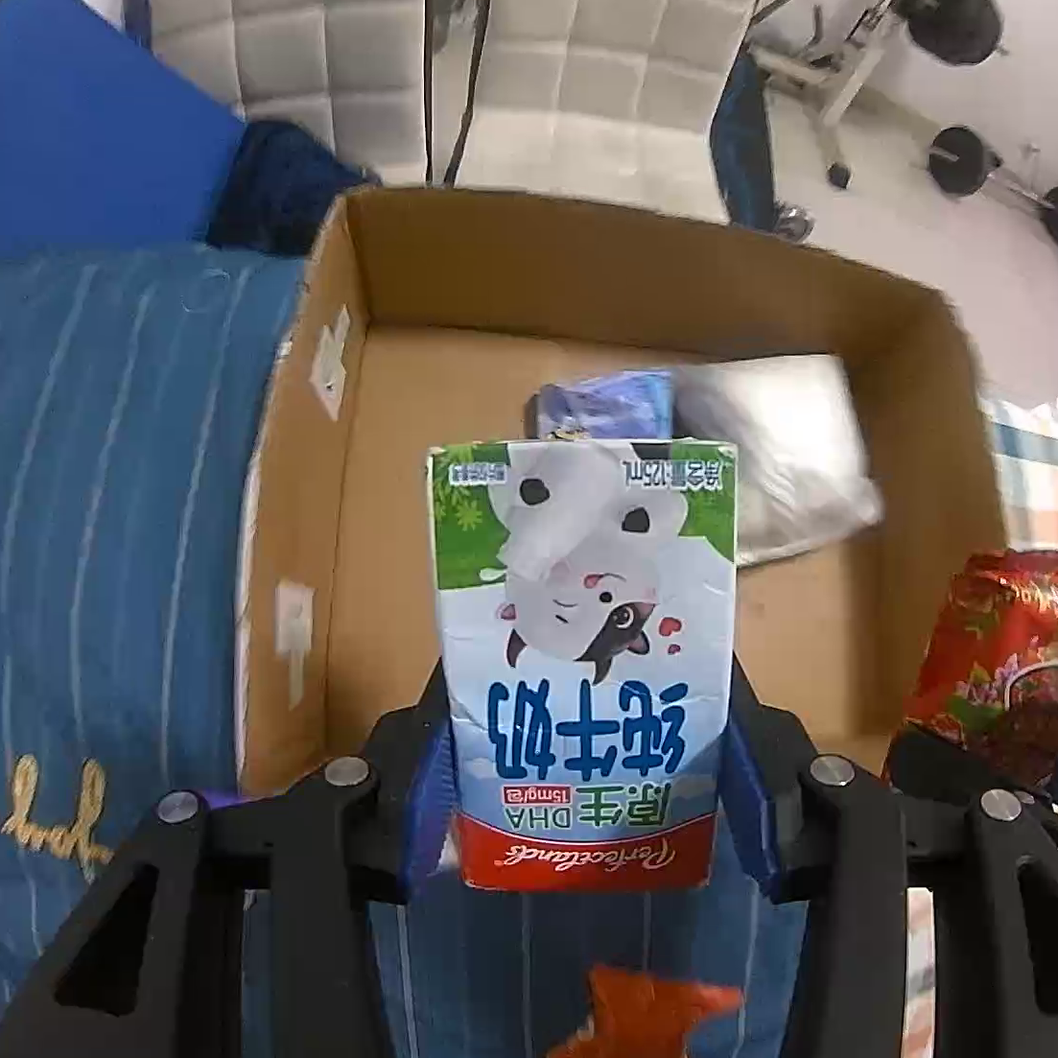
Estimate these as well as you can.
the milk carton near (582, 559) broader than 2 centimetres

yes

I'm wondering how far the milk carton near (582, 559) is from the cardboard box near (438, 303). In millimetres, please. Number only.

250

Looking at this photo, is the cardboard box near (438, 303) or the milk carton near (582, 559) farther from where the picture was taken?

cardboard box

